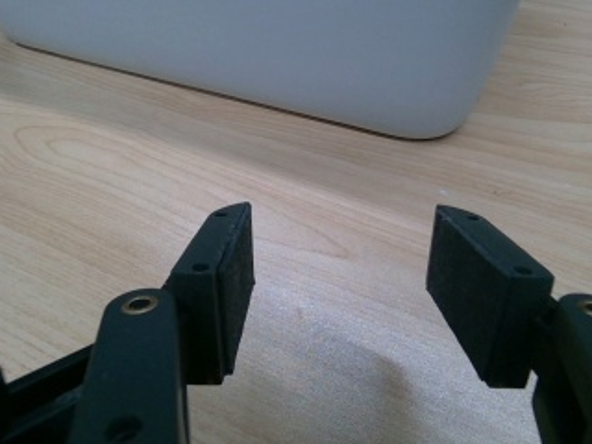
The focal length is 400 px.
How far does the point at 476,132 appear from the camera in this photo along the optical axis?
0.633 ft

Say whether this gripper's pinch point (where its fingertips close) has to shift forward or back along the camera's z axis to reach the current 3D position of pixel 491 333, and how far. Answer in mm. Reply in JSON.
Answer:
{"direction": "back", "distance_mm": 38}

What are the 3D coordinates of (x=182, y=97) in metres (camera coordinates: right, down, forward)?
(-0.061, -0.067, 0.216)

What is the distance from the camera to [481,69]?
163 millimetres

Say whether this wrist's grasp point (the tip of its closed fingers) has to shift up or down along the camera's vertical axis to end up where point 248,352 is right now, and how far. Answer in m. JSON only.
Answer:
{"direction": "down", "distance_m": 0.033}

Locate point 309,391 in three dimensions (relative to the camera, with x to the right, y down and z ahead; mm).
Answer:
(4, 49, 116)

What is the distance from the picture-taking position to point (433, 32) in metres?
0.147

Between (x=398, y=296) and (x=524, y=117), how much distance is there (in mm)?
132

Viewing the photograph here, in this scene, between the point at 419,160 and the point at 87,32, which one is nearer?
the point at 419,160

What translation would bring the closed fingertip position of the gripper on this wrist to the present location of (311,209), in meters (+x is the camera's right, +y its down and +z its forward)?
(-0.006, -0.011, 0.050)

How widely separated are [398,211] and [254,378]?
84 millimetres

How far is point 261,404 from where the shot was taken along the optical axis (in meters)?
0.114

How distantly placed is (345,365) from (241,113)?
0.137 m

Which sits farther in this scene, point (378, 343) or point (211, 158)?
point (211, 158)

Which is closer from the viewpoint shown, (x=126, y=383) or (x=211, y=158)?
(x=126, y=383)

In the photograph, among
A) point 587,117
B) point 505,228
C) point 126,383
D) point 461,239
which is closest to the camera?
point 126,383

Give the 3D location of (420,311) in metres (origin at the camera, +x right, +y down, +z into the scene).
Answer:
(0.041, 0.029, 0.131)

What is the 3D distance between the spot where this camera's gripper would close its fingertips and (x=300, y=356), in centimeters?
3.8

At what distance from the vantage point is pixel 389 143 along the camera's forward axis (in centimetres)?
18.8

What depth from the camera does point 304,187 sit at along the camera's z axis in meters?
0.170

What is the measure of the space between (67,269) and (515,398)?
0.152 m

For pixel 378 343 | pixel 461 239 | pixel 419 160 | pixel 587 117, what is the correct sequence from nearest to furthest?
pixel 461 239
pixel 378 343
pixel 419 160
pixel 587 117

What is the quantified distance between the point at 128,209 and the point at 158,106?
0.240 feet

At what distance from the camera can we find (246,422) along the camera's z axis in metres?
0.111

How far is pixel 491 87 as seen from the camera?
220 mm

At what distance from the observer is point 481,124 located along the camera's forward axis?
0.647 ft

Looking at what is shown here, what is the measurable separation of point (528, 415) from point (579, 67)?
221 millimetres
